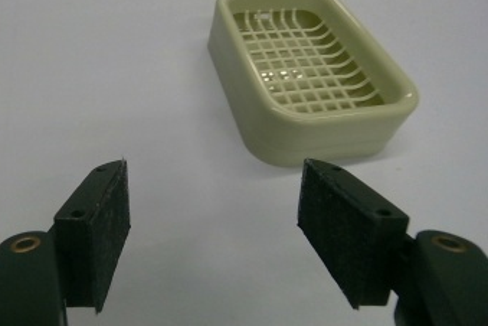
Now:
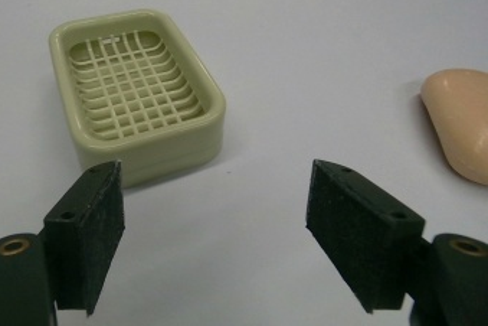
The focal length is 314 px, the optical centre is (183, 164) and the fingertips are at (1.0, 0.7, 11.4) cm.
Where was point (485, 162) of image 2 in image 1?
out of view
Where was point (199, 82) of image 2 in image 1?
[380, 69]
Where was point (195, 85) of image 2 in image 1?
[371, 72]
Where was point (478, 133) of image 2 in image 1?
out of view
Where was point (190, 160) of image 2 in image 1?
[361, 149]
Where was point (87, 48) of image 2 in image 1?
[244, 19]
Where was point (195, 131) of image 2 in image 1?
[377, 119]
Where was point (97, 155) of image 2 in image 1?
[287, 126]
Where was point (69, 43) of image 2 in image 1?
[233, 10]
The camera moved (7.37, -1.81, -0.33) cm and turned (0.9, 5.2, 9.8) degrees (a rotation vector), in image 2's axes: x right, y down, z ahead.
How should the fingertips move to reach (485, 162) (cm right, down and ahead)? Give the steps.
Match in image 1: out of view, so can't triangulate
Depth by eye ≈ 17.1 cm
Right of the camera ≈ 16.7 cm
Down from the camera ≈ -0.1 cm
From the fingertips = (right, down, depth) − fingertips = (16.7, -0.1, 17.1) − (1.0, 0.7, 11.4) = (15.7, -0.8, 5.7) cm
If I closed now, would that point be between the fingertips? no
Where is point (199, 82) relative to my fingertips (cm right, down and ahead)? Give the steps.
Match in image 1: (380, 69)
Lens distortion: small
Corrected for the turn = (380, 69) rotated by (-0.9, -5.2, -9.8) degrees = (324, 51)
Shift in x = 324 − 199 = 125 px
Pixels from centre = 324 − 183 = 141 px
Depth = (focal length × move right − pixels from centre × move ahead) ÷ shift = (314 × 7.37 − 141 × (-0.33)) ÷ 125 = (2314.18 − (-46.53)) ÷ 125 = 2360.71 ÷ 125 = 18.9 cm
Right of the camera = (x − centre x) × depth ÷ focal length = (199 − 183) × 18.9 ÷ 314 = 1.0 cm
Down from the camera = (y − centre y) × depth ÷ focal length = (82 − 164) × 18.9 ÷ 314 = -4.9 cm
From the fingertips = (right, down, depth) − fingertips = (1.0, -4.9, 18.9) − (1.0, 0.7, 11.4) = (0.0, -5.6, 7.5) cm
If I closed now, would that point be between the fingertips? no
